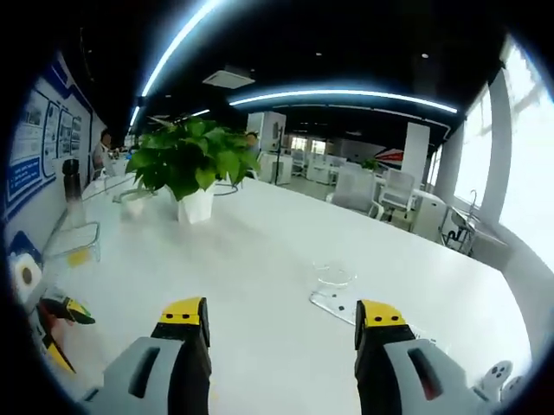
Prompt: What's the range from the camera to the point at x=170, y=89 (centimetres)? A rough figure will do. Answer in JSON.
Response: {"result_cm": 322}

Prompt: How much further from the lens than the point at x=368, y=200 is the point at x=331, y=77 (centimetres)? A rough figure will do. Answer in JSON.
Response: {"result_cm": 54}

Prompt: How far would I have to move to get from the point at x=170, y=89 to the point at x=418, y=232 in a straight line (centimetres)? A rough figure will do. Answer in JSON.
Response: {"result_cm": 616}

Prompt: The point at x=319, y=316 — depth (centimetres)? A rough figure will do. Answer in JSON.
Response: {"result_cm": 26}

